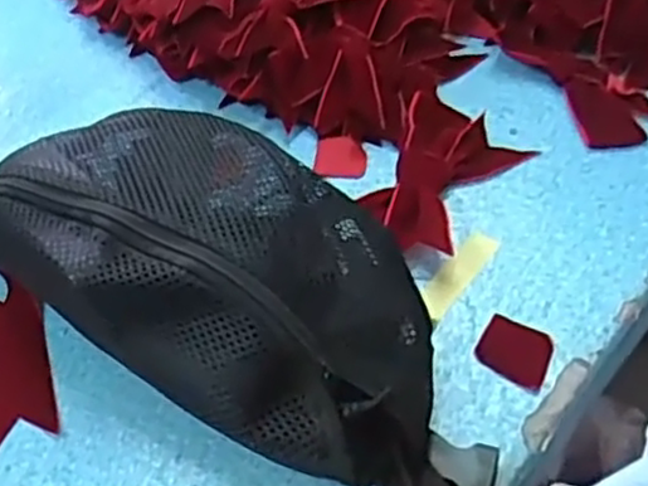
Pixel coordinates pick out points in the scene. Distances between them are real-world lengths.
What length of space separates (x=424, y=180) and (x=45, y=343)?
0.783 feet

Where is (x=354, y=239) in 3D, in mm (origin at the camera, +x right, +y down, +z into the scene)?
(14, -2, 427)

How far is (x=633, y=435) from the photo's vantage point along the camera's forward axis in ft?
3.435

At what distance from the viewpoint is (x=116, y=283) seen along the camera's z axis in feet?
1.260

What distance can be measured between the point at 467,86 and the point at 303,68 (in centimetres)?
12.0

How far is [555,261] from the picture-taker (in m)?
0.486

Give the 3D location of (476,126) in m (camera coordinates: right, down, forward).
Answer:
(0.096, -0.076, 0.550)

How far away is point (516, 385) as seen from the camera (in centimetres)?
43.2

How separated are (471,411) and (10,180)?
26.2 cm

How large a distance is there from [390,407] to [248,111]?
0.875 ft

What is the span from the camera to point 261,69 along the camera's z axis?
559 millimetres

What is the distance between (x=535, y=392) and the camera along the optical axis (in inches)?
16.93

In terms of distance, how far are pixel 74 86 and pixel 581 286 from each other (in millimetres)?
383

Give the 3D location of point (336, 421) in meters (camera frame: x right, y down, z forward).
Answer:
(0.004, 0.077, 0.376)

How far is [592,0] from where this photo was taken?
0.596 m

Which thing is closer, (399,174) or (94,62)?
(399,174)

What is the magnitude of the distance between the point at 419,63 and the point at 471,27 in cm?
7.1

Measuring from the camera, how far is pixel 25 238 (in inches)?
16.48

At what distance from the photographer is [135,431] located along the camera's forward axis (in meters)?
0.414

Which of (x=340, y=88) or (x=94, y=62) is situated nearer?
(x=340, y=88)
